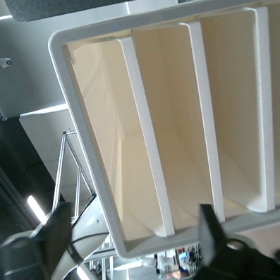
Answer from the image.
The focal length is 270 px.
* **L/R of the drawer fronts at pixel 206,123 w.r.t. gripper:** right
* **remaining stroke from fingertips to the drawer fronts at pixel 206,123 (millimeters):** 143
